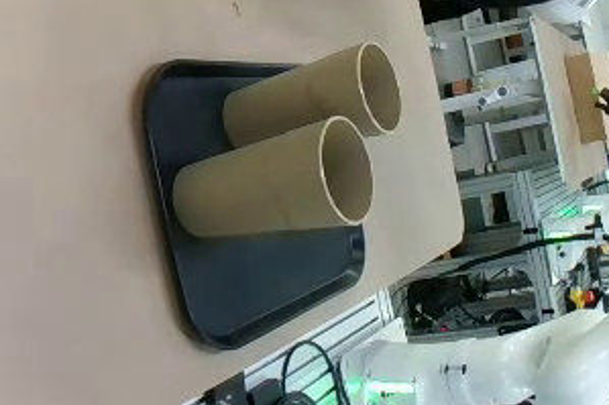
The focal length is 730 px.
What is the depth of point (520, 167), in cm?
264.0
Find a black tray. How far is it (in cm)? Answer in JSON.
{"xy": [239, 287], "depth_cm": 67.7}
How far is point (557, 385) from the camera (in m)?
1.00
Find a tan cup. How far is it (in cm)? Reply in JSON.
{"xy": [302, 178], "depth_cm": 54.9}
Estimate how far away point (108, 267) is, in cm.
53.6
